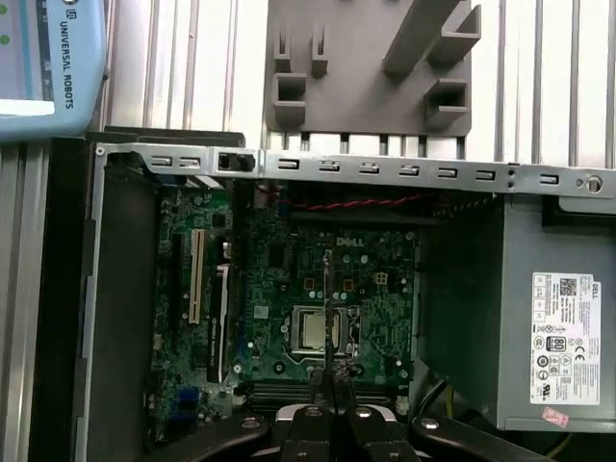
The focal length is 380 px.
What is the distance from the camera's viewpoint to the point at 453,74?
38.2cm

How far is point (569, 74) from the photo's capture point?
1.288 feet

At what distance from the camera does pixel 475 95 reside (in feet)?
1.273

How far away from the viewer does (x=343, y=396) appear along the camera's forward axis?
0.460 ft

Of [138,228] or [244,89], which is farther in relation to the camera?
[244,89]

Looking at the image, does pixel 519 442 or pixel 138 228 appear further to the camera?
pixel 519 442

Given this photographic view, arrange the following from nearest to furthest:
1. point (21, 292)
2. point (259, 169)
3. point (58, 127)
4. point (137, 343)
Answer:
point (259, 169) → point (137, 343) → point (58, 127) → point (21, 292)

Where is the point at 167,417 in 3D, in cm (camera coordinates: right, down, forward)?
(-12.7, 16.6, 34.8)

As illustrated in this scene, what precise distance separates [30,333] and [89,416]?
0.686ft

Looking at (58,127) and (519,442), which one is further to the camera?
(519,442)

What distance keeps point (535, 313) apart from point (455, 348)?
7.5 centimetres

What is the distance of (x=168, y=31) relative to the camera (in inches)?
14.94

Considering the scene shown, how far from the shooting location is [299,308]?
358 mm

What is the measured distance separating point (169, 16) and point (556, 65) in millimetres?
401

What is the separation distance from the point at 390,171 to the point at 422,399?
261 millimetres

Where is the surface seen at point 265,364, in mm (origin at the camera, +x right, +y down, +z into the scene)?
(-39, 121, 359)

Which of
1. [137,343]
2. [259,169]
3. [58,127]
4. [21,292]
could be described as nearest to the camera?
[259,169]

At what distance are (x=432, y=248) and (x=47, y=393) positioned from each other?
299 mm

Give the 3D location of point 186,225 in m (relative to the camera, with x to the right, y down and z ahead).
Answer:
(-0.113, -0.010, 0.359)

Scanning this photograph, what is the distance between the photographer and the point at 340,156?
208mm

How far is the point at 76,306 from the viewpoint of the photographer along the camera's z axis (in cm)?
20.4

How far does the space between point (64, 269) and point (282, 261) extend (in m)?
0.191

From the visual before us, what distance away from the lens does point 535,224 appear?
227 mm
